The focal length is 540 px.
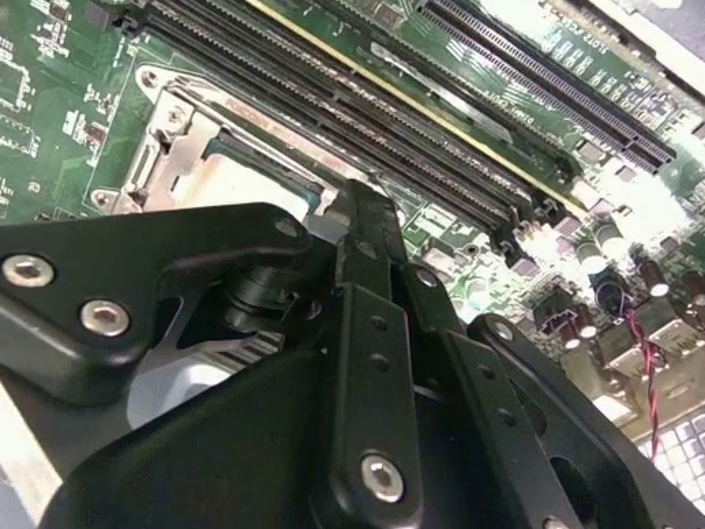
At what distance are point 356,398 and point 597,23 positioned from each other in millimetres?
70

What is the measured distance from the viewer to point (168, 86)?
0.557ft

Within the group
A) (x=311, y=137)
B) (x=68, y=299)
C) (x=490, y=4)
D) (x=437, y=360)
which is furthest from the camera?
(x=311, y=137)

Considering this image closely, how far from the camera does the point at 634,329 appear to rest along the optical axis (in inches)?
7.49

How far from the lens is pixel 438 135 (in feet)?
0.563

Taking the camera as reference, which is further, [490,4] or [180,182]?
[180,182]

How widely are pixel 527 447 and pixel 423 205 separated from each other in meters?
0.123

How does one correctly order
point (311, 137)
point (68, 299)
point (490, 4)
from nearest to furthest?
point (68, 299), point (490, 4), point (311, 137)

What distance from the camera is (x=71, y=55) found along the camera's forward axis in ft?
0.551

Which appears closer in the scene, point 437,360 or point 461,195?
point 437,360

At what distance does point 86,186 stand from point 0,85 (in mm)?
44

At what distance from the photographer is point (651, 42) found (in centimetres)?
8.7

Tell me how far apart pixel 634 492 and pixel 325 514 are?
5.5cm

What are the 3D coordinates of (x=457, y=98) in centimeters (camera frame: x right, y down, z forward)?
(3.0, -4.7, 15.3)

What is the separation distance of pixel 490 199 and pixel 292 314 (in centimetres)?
9.7

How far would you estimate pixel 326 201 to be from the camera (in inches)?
7.34

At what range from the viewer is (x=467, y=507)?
0.246 feet

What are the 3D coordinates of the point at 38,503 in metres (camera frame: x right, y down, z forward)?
(-0.038, 0.029, 0.065)

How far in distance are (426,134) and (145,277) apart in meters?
0.118

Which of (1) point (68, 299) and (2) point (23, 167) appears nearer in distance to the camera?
(1) point (68, 299)

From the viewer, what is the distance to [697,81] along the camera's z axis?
0.296 ft

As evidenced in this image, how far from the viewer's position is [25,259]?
0.231 feet

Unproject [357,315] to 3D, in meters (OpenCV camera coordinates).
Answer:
(0.001, 0.008, 0.091)
